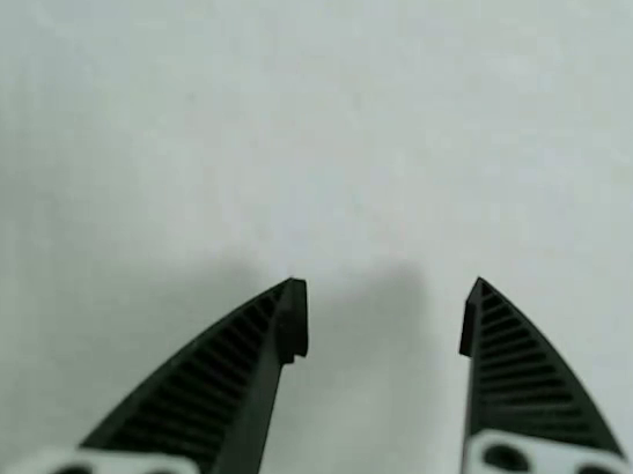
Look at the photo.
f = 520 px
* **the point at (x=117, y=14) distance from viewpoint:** 7.3 inches
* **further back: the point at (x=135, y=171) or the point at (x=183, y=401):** the point at (x=135, y=171)
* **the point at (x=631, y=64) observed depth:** 7.2 inches
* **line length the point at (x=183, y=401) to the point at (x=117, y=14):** 5.9 inches
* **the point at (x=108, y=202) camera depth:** 6.9 inches
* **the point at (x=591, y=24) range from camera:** 7.1 inches
